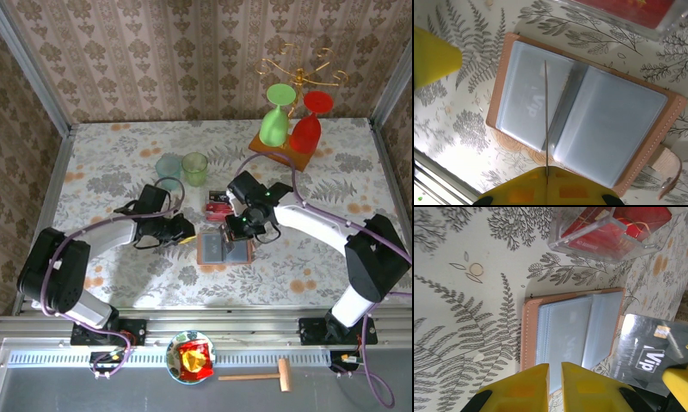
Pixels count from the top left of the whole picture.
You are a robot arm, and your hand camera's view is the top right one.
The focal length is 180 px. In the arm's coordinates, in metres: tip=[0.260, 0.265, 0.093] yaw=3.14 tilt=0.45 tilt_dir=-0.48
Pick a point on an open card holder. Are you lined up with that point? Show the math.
Open card holder: pixel (611, 126)
Going straight down, the gripper lands at: (577, 130)
Gap right in the picture ≈ 0.028 m
Gap up in the picture ≈ 0.007 m
Picture right, in the arm's axes = (cos(yaw), sin(yaw)) = (cos(3.14), sin(3.14)) = (-1.000, 0.002)
Picture up, in the arm's axes = (-sin(yaw), cos(yaw)) = (-0.002, -1.000)
Move = gap right * picture right + gap up * picture up = 0.028 * (-1.000, 0.002) + 0.007 * (-0.002, -1.000) = (-0.028, -0.007) m
Target = tip + move = (0.260, 0.265) + (-0.028, -0.007) = (0.232, 0.258) m
Distance to move = sqrt((-0.028)^2 + (-0.007)^2) = 0.029 m
Lined up (within 0.02 m)? 0.029 >= 0.02, so no
